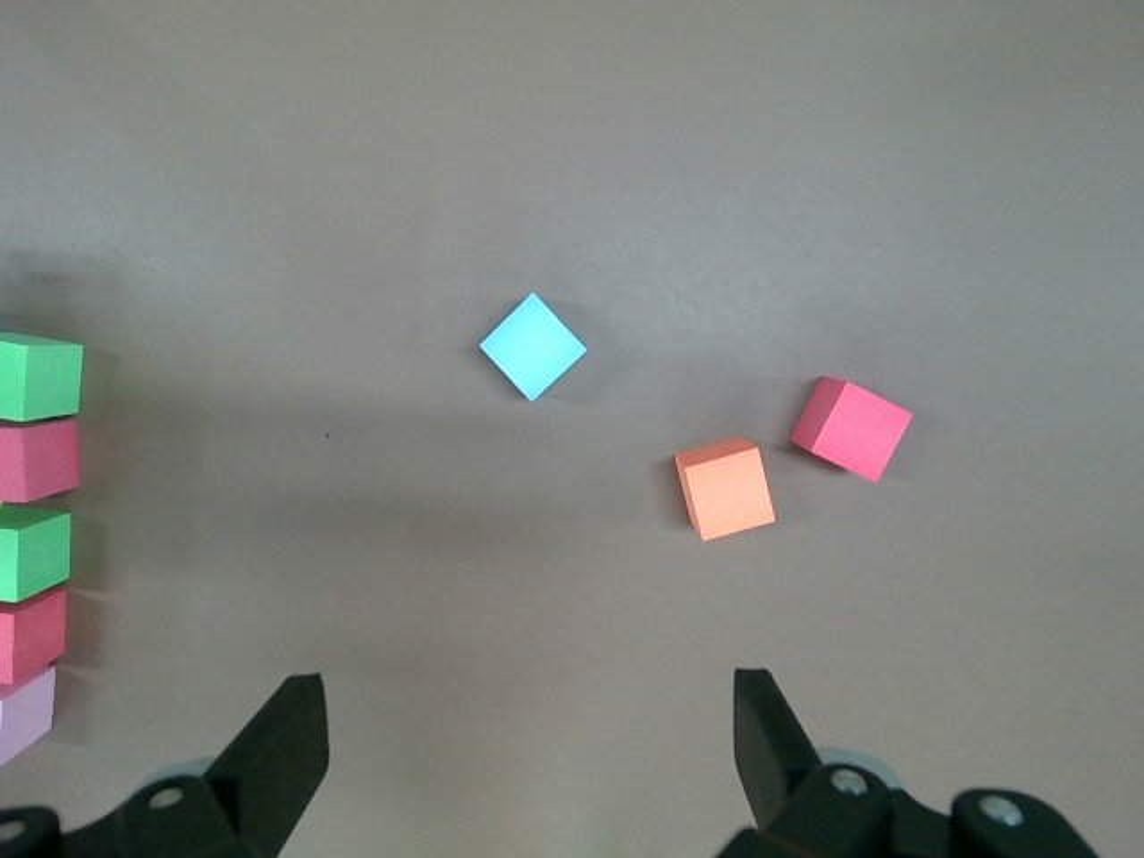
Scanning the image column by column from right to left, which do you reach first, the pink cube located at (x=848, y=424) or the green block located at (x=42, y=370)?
The pink cube
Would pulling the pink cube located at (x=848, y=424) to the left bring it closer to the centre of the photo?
Yes
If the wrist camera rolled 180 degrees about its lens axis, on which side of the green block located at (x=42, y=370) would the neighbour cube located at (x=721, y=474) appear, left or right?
Left
